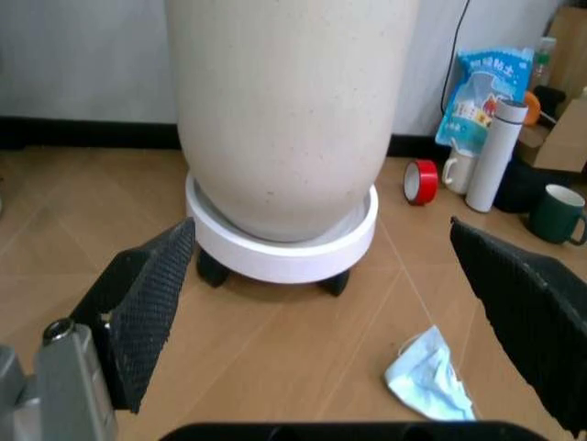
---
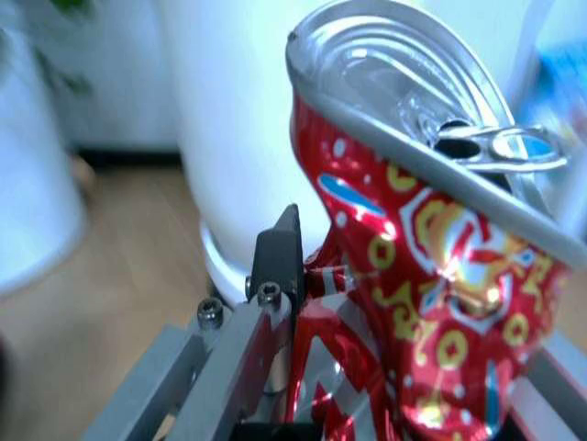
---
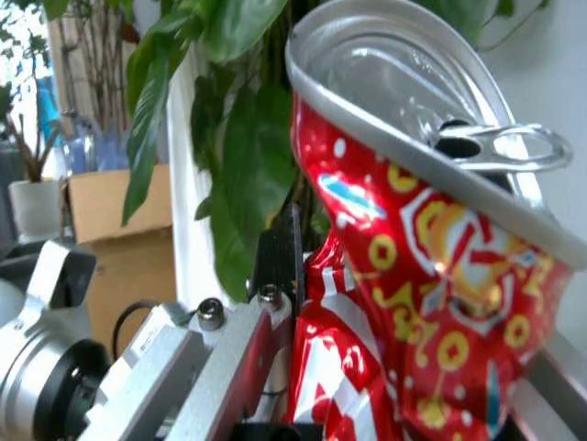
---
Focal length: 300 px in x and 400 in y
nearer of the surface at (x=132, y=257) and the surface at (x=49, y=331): The surface at (x=49, y=331).
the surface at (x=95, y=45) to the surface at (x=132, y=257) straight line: 1175 millimeters.
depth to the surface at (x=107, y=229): 936 millimeters.
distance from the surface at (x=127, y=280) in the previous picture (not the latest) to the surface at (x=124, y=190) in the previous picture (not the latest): 388 millimeters.
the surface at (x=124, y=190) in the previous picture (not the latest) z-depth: 978 millimeters.
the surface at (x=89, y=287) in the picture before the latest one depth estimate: 674 millimeters.
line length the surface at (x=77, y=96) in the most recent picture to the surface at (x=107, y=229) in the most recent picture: 1127 millimeters.
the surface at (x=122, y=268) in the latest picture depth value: 1019 millimeters.
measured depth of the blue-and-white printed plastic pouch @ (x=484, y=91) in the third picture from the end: 842 millimeters.
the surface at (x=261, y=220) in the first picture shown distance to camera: 447 millimeters.
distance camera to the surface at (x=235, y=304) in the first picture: 523 millimeters.
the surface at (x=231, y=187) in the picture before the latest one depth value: 393 millimeters.
